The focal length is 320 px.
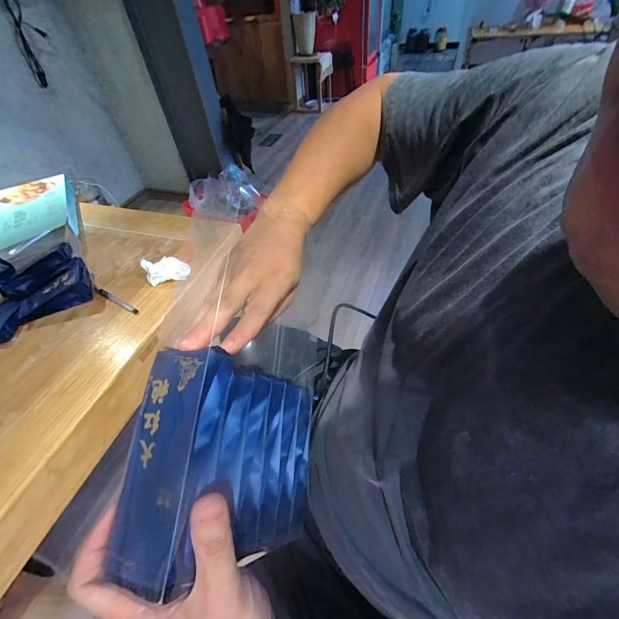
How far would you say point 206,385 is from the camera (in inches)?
8.39

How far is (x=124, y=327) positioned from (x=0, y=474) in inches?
9.87

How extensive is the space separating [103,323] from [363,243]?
1.640 meters

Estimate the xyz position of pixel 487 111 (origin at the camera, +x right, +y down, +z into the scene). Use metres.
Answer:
(0.145, -0.162, 0.260)

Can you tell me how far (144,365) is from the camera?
1.849ft

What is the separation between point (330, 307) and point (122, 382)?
116.0 cm

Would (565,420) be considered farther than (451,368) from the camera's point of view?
No

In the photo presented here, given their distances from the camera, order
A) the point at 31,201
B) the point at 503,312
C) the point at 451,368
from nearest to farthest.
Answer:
the point at 503,312
the point at 451,368
the point at 31,201

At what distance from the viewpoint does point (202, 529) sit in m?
0.182

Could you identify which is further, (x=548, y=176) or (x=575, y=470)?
(x=548, y=176)

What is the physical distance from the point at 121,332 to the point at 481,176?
58.2 centimetres

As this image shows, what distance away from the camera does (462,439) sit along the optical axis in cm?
20.3

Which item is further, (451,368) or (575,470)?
(451,368)

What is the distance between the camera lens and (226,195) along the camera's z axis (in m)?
2.258

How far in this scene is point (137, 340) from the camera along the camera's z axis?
552 millimetres

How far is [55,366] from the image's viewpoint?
0.524 meters

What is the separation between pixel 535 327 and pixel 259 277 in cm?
20.0

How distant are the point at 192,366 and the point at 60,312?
555mm

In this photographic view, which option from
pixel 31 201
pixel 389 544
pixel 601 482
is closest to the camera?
pixel 601 482

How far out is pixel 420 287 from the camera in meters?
0.291

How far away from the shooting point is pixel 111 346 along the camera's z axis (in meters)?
0.542

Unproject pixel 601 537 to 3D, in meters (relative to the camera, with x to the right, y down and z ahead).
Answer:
(0.124, 0.097, 0.135)

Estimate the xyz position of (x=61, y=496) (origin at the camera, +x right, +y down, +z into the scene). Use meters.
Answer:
(-0.356, 0.268, 0.455)
